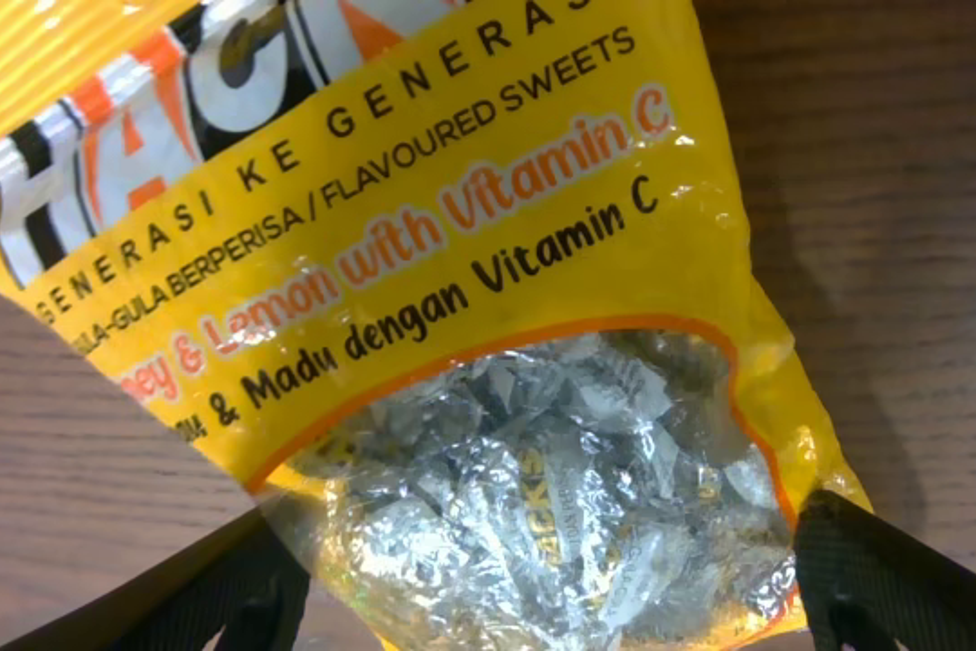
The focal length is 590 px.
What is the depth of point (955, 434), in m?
0.107
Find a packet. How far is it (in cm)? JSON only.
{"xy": [360, 216], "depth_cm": 6.9}
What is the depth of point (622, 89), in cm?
6.6
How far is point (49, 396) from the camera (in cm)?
12.8
